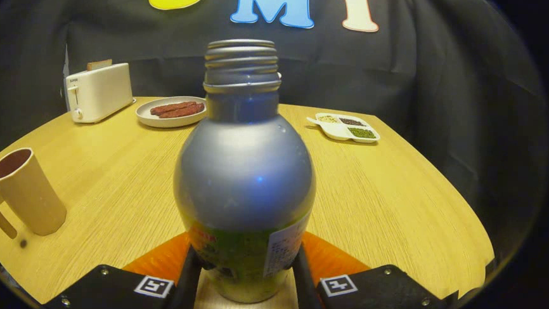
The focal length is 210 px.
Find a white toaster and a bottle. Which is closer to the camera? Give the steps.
White toaster: pixel (99, 87), depth ≈ 46.2 cm
Bottle: pixel (245, 171), depth ≈ 7.0 cm
Depths: 7.0 < 46.2
Closer to the camera: bottle
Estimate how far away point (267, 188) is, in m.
0.07
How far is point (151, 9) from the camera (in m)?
0.63
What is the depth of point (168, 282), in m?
0.07
